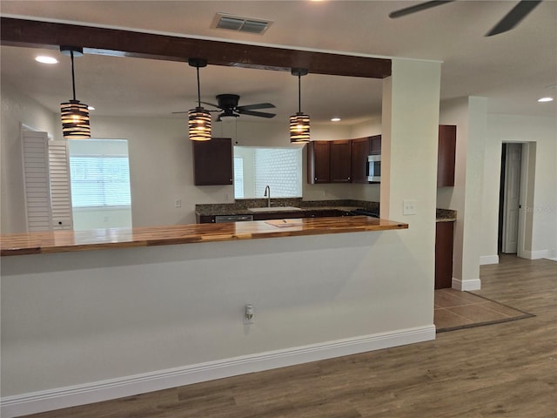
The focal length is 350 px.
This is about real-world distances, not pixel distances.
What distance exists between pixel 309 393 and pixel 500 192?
19.4 ft

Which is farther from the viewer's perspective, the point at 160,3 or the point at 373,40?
the point at 373,40

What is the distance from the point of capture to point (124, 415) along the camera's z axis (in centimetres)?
224

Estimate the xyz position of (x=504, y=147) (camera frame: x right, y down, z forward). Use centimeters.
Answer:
(414, -112, 650)

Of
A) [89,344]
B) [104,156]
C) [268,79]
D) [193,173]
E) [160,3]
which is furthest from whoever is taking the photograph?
[104,156]

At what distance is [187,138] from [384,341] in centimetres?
429

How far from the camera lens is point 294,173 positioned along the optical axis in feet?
22.4

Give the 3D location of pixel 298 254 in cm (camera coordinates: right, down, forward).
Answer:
(15, 36, 280)

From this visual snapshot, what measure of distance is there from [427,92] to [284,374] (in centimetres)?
263

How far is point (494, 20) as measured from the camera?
2232 mm

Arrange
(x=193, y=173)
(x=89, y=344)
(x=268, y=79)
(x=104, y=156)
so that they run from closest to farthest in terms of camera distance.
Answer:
(x=89, y=344), (x=268, y=79), (x=193, y=173), (x=104, y=156)

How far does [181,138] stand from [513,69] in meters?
4.50

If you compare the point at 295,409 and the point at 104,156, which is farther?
the point at 104,156

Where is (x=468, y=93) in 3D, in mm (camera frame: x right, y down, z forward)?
(2280, -1382, 4254)

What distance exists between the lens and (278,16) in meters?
2.18

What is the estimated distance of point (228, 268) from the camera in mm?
2623

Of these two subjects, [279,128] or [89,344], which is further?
[279,128]

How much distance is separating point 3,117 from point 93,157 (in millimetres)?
4213

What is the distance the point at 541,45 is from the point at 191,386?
3625 mm

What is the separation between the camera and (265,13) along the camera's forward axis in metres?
2.13

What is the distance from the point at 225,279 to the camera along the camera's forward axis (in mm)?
2621

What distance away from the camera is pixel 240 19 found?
2.21 meters

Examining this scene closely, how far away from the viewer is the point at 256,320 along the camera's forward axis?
8.93 feet
